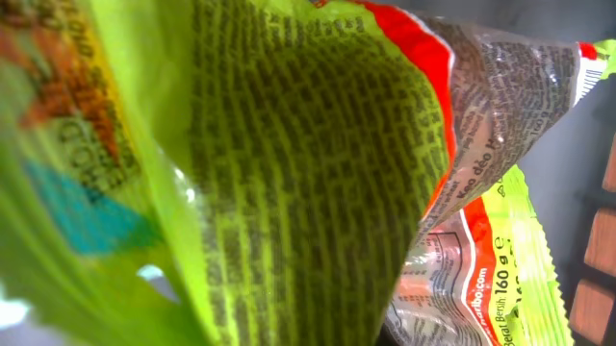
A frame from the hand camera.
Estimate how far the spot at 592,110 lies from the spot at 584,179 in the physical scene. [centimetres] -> I get 2.9 cm.
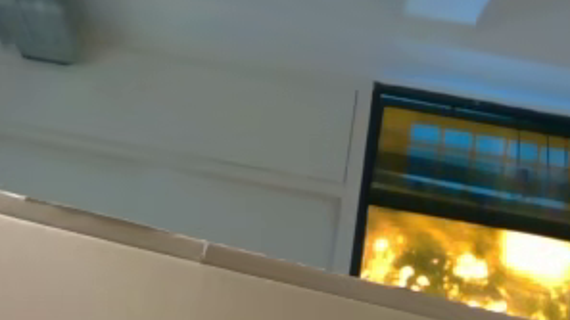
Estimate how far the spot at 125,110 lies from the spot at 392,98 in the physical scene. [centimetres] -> I get 117.4 cm.
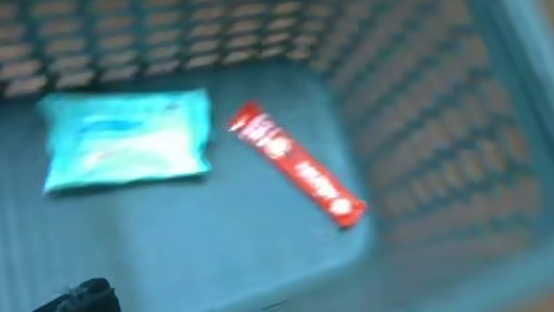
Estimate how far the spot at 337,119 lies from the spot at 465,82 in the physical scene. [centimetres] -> I get 18.4 cm.
